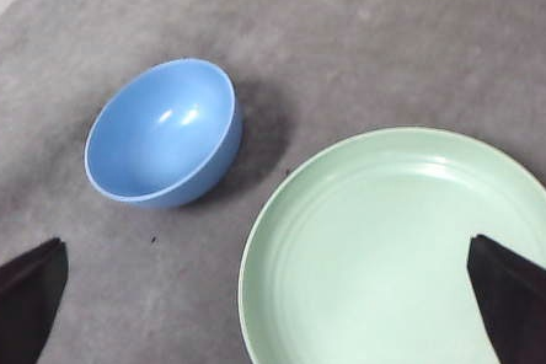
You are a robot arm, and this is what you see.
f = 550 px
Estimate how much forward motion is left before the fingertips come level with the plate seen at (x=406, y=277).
approximately 18.3 cm
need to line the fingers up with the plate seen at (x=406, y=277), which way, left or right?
right
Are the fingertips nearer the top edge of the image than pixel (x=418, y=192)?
no
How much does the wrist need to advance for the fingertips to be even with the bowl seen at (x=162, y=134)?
approximately 35.6 cm
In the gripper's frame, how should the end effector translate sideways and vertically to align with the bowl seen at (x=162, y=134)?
left by 9.5 cm, then down by 11.9 cm
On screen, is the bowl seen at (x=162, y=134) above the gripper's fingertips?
yes
